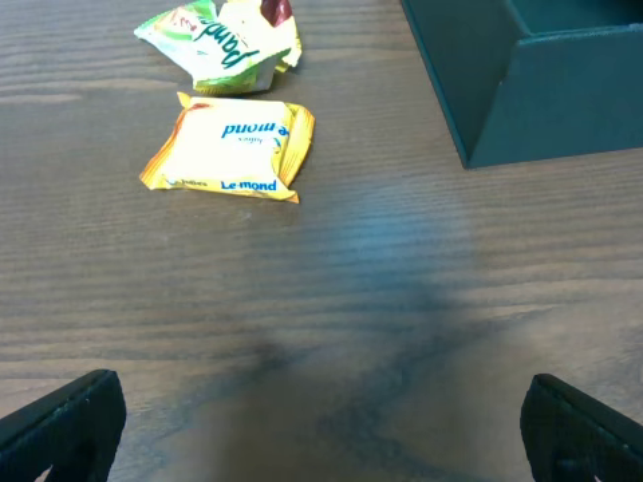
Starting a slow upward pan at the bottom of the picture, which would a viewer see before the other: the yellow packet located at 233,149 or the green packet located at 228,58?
the yellow packet
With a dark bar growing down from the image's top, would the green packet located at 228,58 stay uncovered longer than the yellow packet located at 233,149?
no
